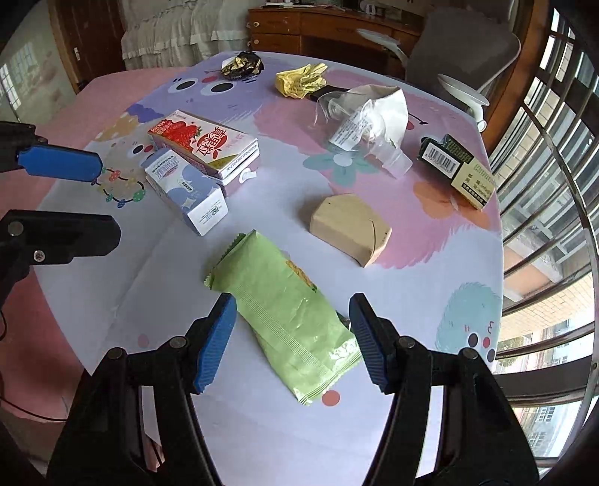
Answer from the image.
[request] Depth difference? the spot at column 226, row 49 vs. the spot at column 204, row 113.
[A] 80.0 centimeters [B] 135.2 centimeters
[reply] A
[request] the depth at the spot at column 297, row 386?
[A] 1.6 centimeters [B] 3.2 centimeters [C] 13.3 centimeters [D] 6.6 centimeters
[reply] C
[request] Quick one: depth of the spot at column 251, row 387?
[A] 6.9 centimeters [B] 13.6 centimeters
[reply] B
